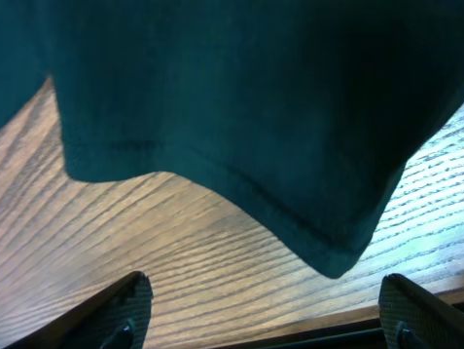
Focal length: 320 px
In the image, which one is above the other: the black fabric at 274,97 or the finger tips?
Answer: the black fabric at 274,97
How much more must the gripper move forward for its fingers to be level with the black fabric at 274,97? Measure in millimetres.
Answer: 52
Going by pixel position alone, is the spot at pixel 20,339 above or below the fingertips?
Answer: below
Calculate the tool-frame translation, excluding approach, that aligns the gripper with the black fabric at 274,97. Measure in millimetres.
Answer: right: 4, up: 47
